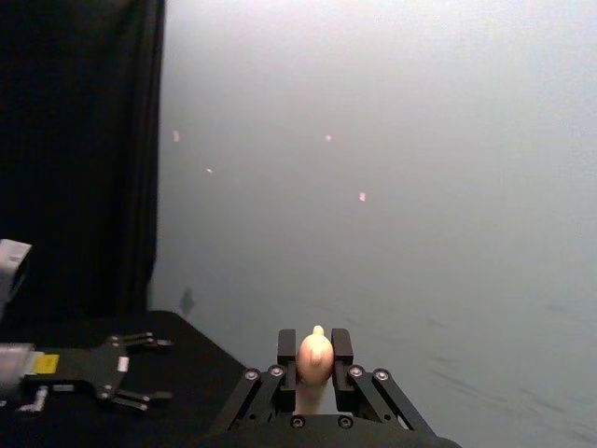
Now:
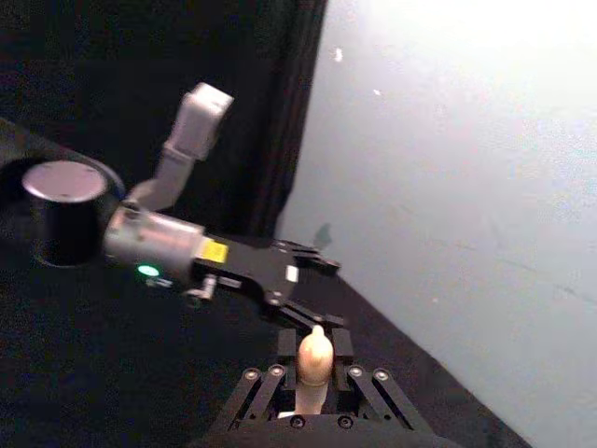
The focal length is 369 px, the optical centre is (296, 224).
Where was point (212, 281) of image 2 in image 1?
[43, 392]
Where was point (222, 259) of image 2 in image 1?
[53, 370]
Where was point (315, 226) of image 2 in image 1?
[180, 292]
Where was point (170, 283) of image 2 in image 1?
[5, 402]
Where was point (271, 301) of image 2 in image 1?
[102, 395]
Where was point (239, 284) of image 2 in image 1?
[72, 387]
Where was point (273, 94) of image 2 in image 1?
[122, 174]
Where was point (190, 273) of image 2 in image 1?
[23, 390]
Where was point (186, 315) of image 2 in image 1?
[37, 421]
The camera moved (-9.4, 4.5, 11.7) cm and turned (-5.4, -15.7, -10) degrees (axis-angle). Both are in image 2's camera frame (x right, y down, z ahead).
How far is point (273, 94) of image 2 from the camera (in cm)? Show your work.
Match in image 1: (122, 174)
Lens distortion: small
Corrected for the turn = (122, 174) rotated by (5.4, 15.7, 10) degrees = (245, 124)
Parallax in y = 124 - 94 = 30 px
Pixels from centre = 124 - 224 = -100 px
Depth = (focal length * move down - pixels from centre * move ahead) / parallax = (369 * 4.5 - (-100) * 11.7) / 30 = (1660.5 - (-1170)) / 30 = 2830.5 / 30 = 94.3 cm
